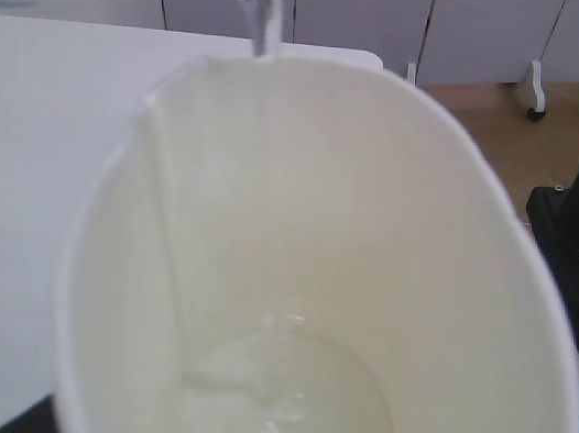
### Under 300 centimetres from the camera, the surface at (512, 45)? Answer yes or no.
Yes.

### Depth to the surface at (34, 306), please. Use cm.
The camera is 38.6 centimetres from the surface at (34, 306).

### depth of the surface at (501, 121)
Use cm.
It's about 180.2 centimetres away.

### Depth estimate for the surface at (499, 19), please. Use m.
Close to 1.647 metres.

